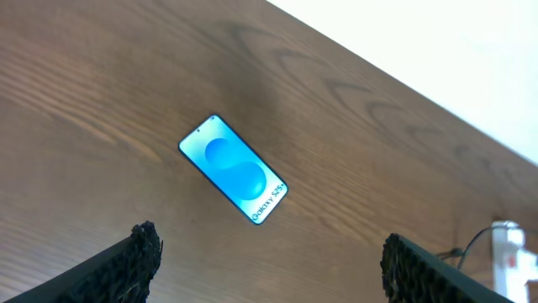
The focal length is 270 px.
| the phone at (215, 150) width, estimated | 0.074 m |
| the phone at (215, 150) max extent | 0.156 m |
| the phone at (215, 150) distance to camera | 0.381 m |
